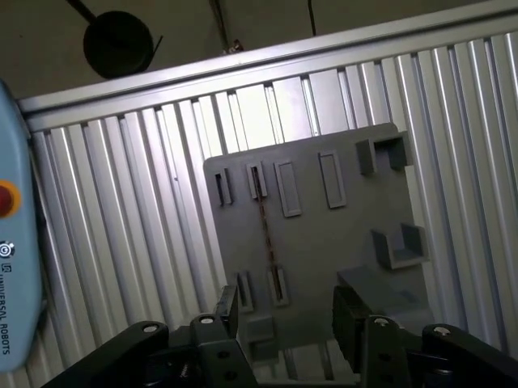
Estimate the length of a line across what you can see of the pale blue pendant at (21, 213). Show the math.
Real size ≈ 24.8 cm
Edges: (21, 115), (21, 364)
Size in pixels = 364 - 115 = 249 px
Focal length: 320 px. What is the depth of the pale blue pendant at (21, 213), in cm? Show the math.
Distance from the camera = focal length × real size / size in pixels = 320 × 24.8 / 249 = 31.9 cm
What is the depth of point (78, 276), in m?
0.341
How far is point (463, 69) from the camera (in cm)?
33.6
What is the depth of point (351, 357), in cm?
11.3
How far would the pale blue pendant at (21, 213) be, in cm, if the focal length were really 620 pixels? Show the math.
Distance from the camera = focal length × real size / size in pixels = 620 × 24.8 / 249 = 61.8 cm
